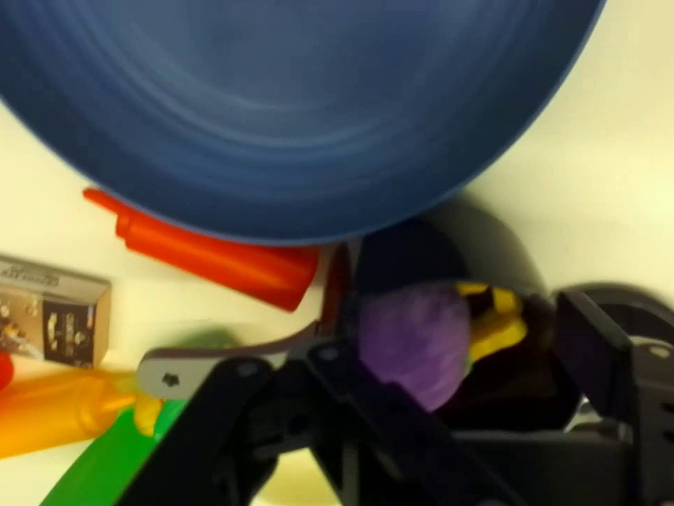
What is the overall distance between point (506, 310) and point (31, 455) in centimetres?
32.1

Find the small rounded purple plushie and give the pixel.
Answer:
[414,345]

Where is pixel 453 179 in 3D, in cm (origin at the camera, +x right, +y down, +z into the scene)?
(4.9, -3.1, 21.5)

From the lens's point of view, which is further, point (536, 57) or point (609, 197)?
point (609, 197)

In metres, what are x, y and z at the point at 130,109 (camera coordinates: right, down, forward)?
(-0.093, -0.065, 0.238)

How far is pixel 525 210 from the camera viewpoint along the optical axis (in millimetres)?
263

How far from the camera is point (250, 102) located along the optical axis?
0.787ft

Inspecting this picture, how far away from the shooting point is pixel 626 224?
0.867ft

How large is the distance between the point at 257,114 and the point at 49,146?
86mm

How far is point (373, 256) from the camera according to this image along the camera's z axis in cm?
21.8

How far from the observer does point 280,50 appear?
229 mm

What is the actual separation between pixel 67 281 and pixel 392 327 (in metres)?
0.186

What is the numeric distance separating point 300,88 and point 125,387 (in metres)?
0.203

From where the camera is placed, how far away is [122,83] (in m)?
0.237

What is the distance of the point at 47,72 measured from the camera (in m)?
0.222

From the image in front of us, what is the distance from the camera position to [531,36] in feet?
0.683

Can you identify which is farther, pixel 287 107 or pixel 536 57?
pixel 287 107

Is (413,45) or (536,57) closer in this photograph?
(536,57)
